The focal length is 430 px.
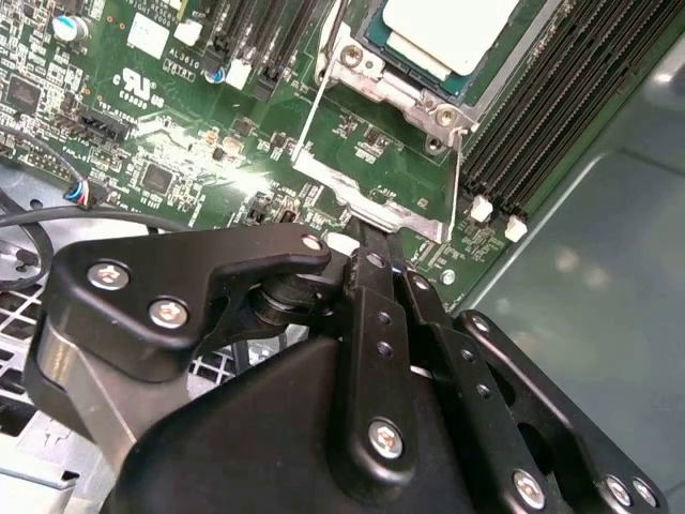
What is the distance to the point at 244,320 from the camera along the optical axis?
0.370 ft

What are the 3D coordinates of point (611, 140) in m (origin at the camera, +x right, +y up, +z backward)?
(0.120, 0.050, -0.185)

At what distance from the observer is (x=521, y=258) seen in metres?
0.206

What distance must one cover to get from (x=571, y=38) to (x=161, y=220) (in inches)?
7.44

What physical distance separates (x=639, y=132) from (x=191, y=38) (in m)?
0.180

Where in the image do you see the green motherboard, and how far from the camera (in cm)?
(171, 129), 18.0 cm

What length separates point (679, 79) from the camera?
17.1cm

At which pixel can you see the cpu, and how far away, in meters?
[447, 30], 0.160 meters

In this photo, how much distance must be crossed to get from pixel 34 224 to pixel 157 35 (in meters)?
0.098

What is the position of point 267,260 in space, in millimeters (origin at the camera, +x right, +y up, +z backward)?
(-18, -2, -101)

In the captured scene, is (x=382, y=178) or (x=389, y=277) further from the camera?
(x=382, y=178)

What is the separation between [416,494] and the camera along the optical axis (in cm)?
6.6

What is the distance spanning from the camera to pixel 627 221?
161mm

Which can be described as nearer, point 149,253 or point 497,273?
point 149,253

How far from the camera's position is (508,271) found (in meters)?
0.211

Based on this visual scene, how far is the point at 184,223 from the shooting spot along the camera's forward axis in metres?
0.190

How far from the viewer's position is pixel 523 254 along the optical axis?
0.677 ft

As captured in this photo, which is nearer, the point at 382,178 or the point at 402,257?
the point at 402,257

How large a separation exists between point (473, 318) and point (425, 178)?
0.088m
